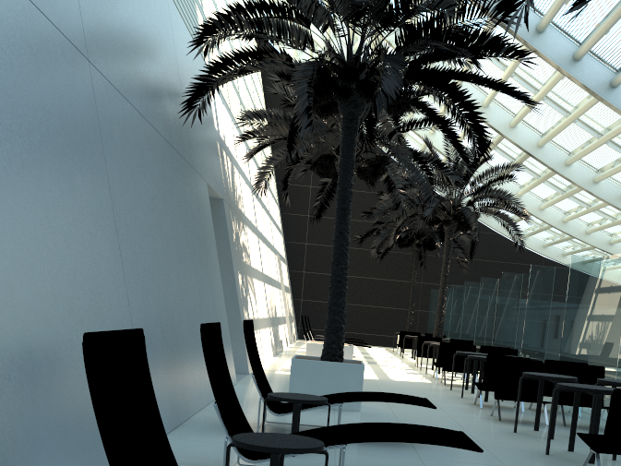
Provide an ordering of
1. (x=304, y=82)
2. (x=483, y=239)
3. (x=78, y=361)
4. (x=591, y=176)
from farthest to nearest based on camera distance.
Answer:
(x=483, y=239) → (x=591, y=176) → (x=304, y=82) → (x=78, y=361)

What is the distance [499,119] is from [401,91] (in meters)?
13.2

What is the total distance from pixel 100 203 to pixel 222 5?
16.3 meters

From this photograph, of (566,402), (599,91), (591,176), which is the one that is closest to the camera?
(566,402)

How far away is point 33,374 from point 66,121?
2.31m

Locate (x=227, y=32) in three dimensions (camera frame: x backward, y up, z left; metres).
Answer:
(-10.50, 2.33, 0.98)

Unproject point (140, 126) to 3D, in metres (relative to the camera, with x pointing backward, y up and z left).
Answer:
(-9.01, 1.07, 1.77)

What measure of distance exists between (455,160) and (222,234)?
10313 millimetres

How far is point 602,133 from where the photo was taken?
67.5 ft

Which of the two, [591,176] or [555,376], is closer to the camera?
[555,376]

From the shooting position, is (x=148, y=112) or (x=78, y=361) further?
(x=148, y=112)

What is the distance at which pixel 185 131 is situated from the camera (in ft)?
39.7

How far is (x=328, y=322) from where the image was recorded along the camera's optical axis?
11.4m

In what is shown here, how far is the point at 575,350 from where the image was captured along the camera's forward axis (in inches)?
530

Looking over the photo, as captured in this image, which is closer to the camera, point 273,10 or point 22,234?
point 22,234

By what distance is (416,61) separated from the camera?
11521 millimetres

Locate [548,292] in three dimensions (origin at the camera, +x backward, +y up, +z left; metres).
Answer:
(-16.39, -1.19, -4.88)

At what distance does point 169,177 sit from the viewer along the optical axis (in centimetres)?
1019

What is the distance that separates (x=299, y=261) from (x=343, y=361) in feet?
80.9

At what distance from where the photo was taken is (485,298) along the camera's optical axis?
72.3 ft

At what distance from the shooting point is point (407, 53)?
11.3 meters

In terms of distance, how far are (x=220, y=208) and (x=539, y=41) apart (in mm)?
7643

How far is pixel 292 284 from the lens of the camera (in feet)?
118
